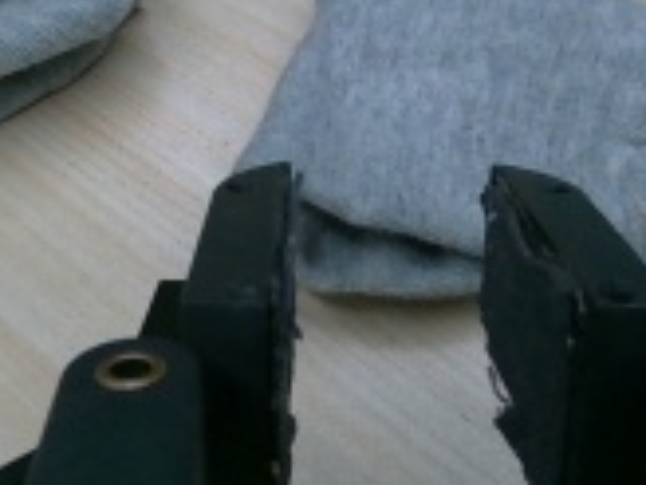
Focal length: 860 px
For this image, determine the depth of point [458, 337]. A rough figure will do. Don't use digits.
One hundred fifty-two millimetres

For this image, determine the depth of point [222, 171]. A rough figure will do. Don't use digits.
One hundred seventy-three millimetres

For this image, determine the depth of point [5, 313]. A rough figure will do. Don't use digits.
One hundred fifty-eight millimetres

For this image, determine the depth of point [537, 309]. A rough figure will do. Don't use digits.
Eighty-one millimetres

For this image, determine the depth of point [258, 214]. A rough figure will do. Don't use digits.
Ninety millimetres

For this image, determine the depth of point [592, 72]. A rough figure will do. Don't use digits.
One hundred fifty-two millimetres

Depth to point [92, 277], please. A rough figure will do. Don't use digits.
One hundred sixty-one millimetres

